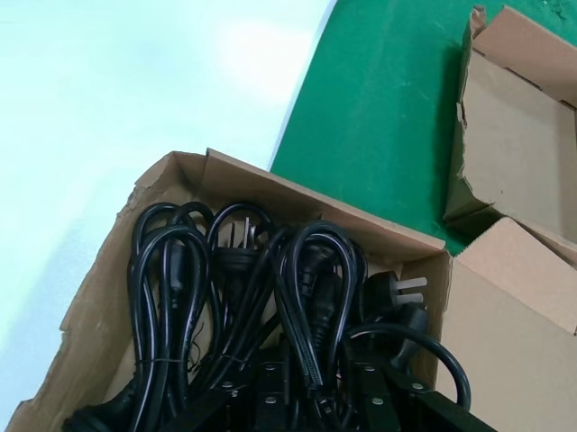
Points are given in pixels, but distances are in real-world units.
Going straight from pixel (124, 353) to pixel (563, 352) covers 13.9 inches.
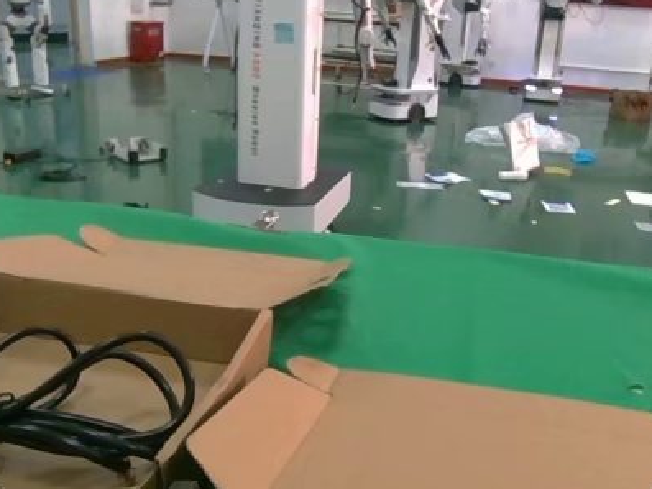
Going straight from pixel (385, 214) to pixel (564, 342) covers 108.8 inches.
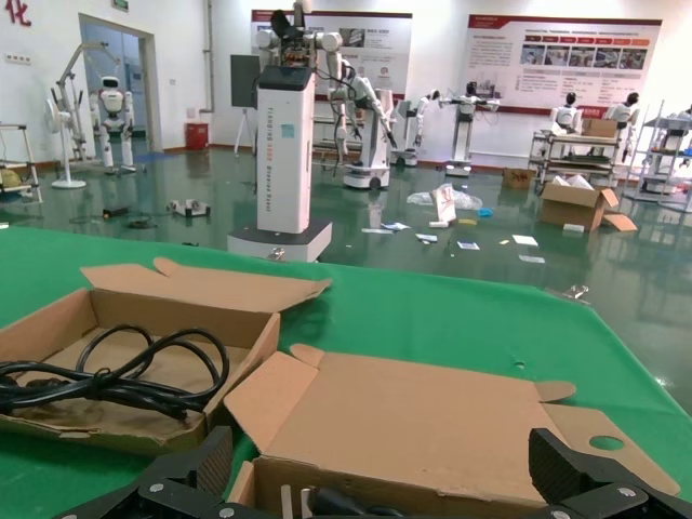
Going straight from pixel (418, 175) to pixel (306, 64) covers 154.0 inches.
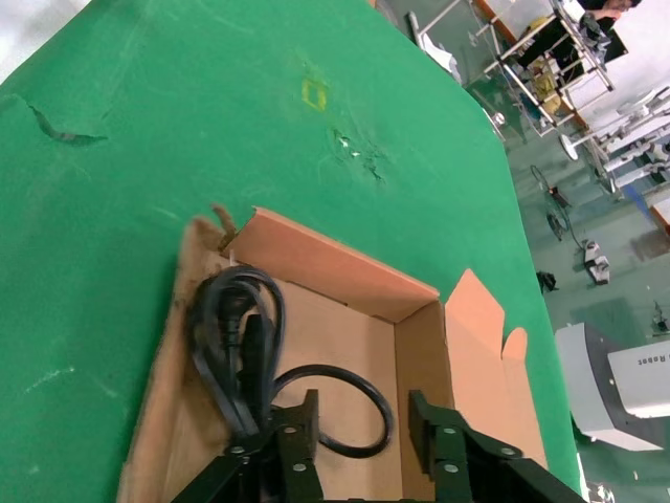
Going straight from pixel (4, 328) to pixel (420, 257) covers 14.2 inches.
